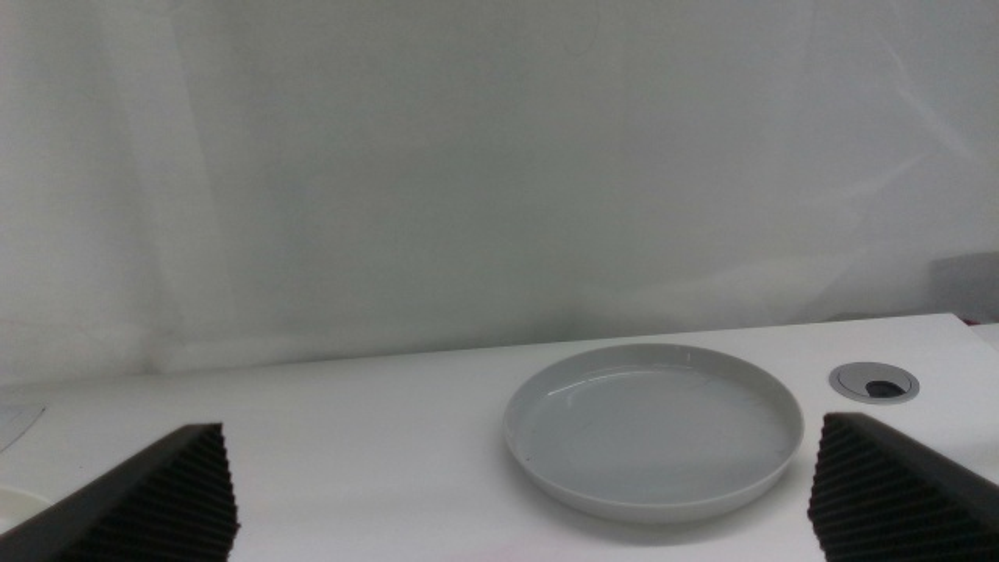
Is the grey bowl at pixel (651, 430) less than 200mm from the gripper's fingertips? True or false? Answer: false
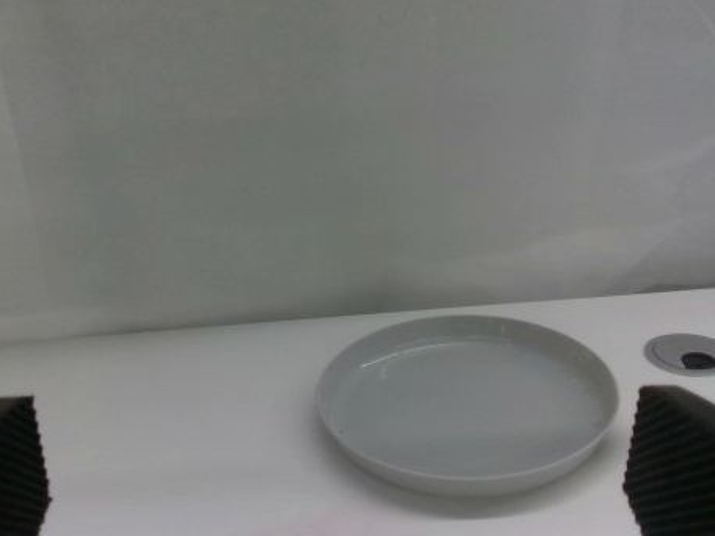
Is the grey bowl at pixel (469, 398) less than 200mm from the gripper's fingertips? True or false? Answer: false
